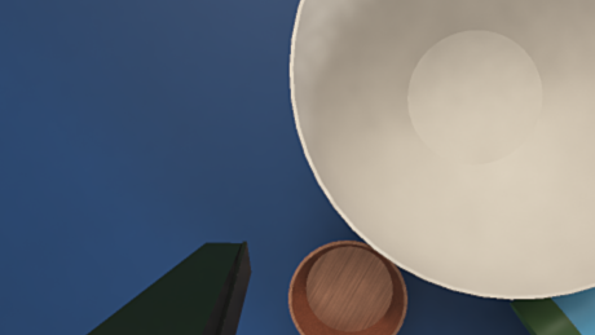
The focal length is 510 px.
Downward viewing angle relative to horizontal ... 82°
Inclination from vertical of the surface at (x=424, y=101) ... 90°
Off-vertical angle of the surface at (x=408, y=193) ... 37°
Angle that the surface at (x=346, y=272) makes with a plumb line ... 90°
